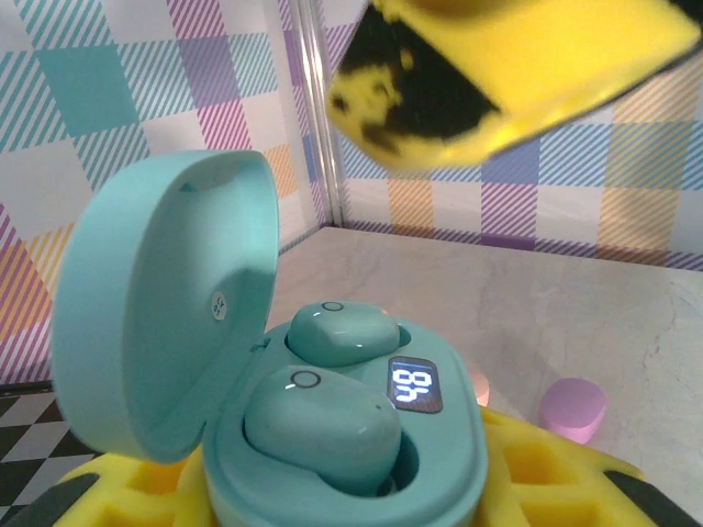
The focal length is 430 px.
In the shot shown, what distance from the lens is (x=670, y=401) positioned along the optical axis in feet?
1.165

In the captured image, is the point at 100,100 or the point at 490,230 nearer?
the point at 100,100

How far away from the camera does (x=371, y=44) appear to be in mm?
63

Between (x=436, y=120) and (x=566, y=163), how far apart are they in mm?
655

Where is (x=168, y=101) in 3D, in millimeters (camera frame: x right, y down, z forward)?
(-234, -216, 566)

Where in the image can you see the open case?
(165,296)

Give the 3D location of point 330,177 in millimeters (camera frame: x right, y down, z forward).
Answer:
(-30, -171, 841)

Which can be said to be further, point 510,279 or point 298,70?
point 298,70

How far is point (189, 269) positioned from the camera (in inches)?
2.56

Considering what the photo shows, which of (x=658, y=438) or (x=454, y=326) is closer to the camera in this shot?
(x=658, y=438)

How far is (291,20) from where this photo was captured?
725mm

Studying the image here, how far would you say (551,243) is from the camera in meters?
0.686

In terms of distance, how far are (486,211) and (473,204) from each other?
2.3 cm

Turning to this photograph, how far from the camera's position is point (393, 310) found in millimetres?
539

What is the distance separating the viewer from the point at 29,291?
1.504 feet

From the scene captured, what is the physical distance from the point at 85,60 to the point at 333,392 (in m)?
0.564

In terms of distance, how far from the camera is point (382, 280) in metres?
0.609
